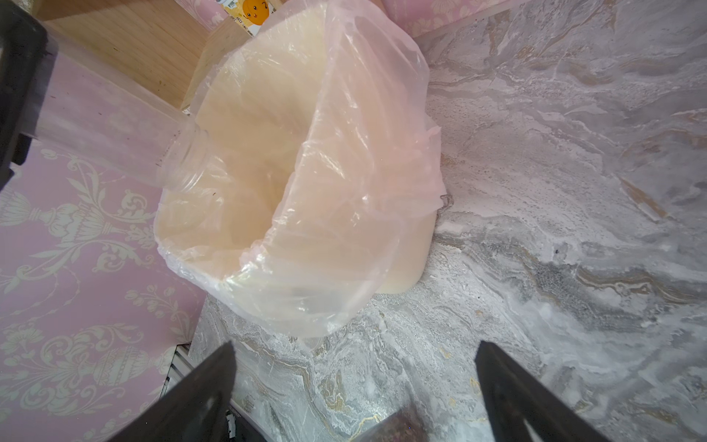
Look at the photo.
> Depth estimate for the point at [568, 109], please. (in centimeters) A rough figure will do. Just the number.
31
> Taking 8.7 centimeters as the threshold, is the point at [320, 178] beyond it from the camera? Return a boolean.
True
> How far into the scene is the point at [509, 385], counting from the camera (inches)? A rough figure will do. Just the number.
3
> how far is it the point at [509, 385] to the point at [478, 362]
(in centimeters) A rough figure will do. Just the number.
2
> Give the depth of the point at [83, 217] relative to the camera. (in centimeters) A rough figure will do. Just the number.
52
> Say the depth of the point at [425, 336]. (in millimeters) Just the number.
326
